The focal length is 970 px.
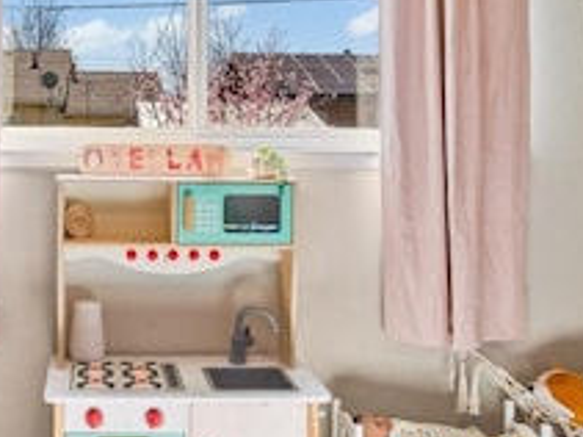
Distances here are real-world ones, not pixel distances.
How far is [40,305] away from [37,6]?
3.07 feet

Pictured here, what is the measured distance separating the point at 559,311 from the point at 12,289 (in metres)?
1.69

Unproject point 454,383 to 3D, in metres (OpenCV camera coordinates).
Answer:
(0.48, 0.49, 3.18)

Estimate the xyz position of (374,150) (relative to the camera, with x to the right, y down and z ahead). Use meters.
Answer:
(0.24, -0.21, 3.07)

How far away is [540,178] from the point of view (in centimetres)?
319

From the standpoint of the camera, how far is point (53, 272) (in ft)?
9.59

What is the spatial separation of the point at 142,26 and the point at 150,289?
0.82m

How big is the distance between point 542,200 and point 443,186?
39cm

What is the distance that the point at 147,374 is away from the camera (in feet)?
8.97

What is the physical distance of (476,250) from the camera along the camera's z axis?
3.04 m

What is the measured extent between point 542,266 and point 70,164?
1.50 meters

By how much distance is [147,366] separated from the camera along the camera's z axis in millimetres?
2816

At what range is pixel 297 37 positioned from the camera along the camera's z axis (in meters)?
3.10

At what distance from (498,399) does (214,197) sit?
1.13 metres

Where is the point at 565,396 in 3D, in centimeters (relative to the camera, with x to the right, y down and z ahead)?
(74, 49, 298)

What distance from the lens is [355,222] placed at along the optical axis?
10.2 feet

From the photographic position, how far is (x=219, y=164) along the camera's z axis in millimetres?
2806

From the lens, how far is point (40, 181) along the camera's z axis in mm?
2895
